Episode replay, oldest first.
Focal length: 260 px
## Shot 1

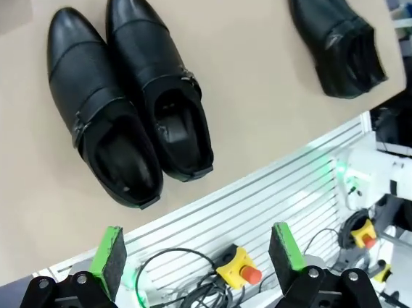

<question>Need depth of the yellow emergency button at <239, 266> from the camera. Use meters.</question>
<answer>About 0.552 metres</answer>
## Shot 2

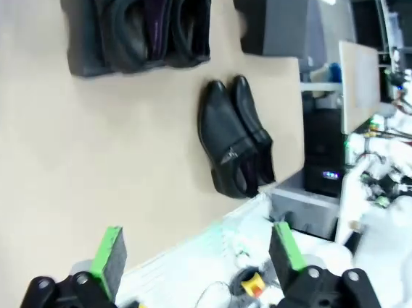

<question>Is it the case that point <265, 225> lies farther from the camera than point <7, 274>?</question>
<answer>Yep</answer>
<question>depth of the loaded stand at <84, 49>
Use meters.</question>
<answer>About 0.318 metres</answer>
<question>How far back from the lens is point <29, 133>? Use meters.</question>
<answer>About 0.339 metres</answer>
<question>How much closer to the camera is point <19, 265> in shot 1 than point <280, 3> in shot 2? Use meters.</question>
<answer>0.263 metres</answer>
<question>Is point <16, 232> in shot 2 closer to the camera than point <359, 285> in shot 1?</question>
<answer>Nope</answer>
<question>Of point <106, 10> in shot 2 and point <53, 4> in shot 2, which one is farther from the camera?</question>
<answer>Point <53, 4> in shot 2</answer>
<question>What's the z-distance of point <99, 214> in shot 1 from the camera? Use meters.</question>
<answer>About 0.343 metres</answer>
